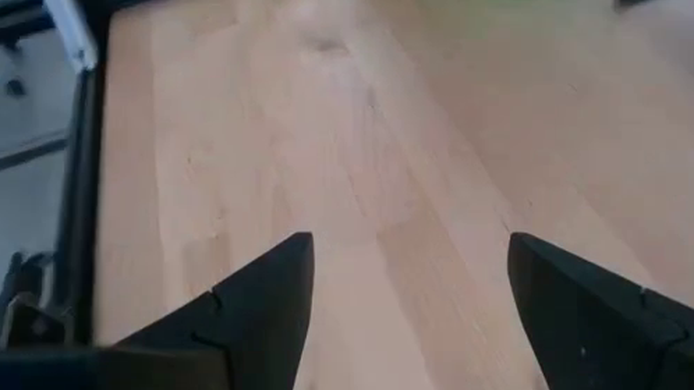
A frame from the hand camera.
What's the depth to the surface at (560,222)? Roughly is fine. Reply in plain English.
I'd estimate 0.28 metres.
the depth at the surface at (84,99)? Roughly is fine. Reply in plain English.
Looks like 0.45 metres.
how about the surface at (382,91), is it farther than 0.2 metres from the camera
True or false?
True.
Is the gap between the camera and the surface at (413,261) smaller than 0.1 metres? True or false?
False.
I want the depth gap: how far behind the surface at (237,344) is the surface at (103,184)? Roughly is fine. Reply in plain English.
I'd say 0.32 metres.
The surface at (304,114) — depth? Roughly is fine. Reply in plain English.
It's 0.38 metres away.
